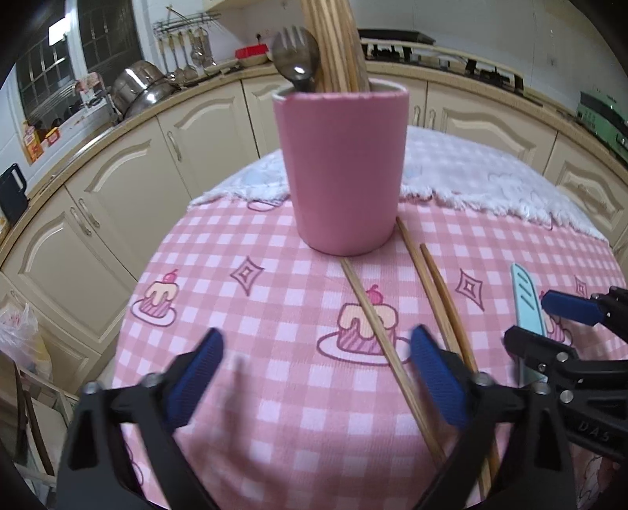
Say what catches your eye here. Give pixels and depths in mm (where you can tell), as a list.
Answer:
- pink checked tablecloth (243, 392): 115 mm
- counter (147, 115): 590 mm
- plastic bag (24, 341)
- pink cup (340, 165): 117 mm
- metal spork (295, 55): 120 mm

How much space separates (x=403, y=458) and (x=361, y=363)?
59 millimetres

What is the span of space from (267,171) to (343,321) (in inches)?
7.64

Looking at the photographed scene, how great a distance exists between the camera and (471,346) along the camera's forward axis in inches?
4.61

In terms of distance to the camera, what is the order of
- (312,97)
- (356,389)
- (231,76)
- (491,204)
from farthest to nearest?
1. (231,76)
2. (491,204)
3. (356,389)
4. (312,97)

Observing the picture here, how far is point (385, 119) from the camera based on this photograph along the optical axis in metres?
0.10

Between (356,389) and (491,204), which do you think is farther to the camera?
(491,204)

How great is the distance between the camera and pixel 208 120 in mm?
819

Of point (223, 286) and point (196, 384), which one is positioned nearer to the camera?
point (196, 384)

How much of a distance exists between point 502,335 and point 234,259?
199 millimetres

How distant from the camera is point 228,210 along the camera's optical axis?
0.721ft

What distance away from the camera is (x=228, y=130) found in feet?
3.06

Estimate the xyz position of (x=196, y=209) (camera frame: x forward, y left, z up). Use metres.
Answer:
(0.231, 0.127, 0.056)

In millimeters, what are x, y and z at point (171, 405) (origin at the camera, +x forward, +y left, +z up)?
(57, 47, -46)

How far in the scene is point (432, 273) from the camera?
0.501 feet

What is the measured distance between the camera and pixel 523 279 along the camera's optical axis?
0.440ft

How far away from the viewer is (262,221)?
0.20 meters

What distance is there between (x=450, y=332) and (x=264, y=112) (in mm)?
1106
